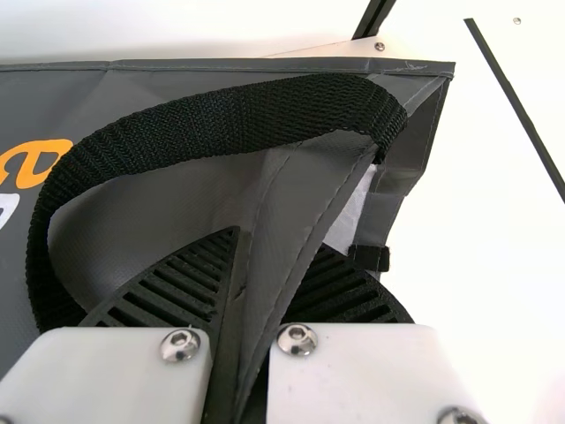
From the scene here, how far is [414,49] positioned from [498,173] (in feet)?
0.673

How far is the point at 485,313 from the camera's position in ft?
1.305

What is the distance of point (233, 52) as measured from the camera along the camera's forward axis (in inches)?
16.05

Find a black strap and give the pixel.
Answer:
(222, 118)

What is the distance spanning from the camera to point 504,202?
0.443 metres

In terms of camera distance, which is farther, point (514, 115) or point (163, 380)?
point (514, 115)

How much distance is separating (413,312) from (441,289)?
45 mm

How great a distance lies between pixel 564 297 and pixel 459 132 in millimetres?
241

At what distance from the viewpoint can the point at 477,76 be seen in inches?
19.29

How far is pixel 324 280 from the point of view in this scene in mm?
98

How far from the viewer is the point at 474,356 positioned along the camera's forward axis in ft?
1.252

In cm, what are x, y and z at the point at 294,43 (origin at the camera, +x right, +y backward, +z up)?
(1.5, -43.0, 20.4)

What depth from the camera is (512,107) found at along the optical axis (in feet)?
1.598

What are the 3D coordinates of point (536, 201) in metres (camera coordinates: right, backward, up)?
(0.336, -0.452, 0.006)

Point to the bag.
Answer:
(291, 222)

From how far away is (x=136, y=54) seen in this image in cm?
35.5

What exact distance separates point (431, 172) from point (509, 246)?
13.4 centimetres

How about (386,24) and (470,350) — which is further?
(386,24)

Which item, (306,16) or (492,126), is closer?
(306,16)
